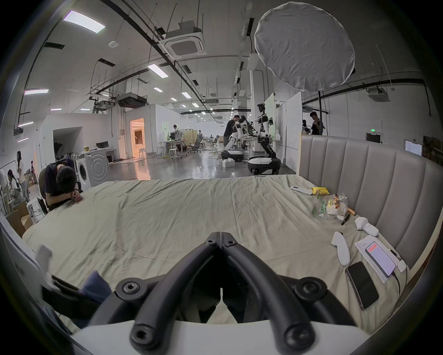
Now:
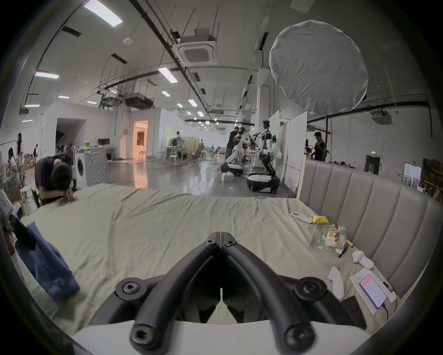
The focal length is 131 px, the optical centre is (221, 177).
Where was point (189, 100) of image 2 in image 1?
[182, 93]
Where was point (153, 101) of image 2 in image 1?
[146, 99]
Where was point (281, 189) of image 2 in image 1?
[283, 171]
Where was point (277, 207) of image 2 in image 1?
[277, 182]
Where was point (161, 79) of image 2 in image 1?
[152, 76]
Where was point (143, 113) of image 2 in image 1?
[138, 112]
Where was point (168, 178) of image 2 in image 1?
[170, 171]
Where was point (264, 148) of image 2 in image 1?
[262, 130]
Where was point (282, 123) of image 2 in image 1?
[277, 106]
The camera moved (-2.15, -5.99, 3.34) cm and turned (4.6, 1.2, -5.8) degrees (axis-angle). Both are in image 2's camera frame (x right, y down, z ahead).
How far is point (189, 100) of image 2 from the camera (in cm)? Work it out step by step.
Same point in image 1: (182, 93)
Lens distortion: too large to triangulate
Depth by eye ≈ 650.9 cm
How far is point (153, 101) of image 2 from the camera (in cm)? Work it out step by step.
Same point in image 1: (146, 99)
Lens distortion: too large to triangulate
Depth by eye ≈ 602.9 cm
